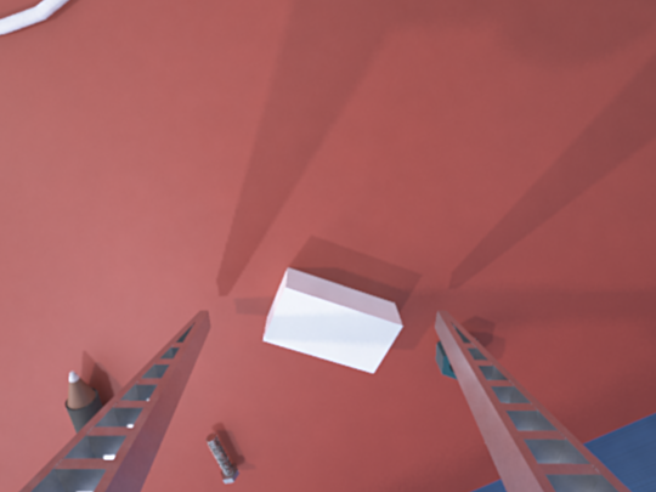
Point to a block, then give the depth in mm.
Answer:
(332, 321), 147 mm

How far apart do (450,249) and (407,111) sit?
2.36 inches

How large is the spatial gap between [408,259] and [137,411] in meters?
0.113

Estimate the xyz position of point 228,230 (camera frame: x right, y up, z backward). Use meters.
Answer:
(-0.041, 0.006, -0.146)

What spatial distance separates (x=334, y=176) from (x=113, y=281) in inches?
4.21

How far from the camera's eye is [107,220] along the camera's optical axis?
0.142m

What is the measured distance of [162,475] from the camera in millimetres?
213

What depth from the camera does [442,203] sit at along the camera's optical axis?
14.5 centimetres

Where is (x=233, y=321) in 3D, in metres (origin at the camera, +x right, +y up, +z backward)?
(-0.044, -0.035, -0.166)

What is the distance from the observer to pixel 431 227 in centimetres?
15.0

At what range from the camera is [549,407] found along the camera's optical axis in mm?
198

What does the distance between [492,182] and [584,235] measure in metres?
0.049

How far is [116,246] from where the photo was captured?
147 millimetres

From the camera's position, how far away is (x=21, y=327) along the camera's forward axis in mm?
162

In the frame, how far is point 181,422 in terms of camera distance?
193 millimetres

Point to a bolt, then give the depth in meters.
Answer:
(222, 459), 0.197 meters
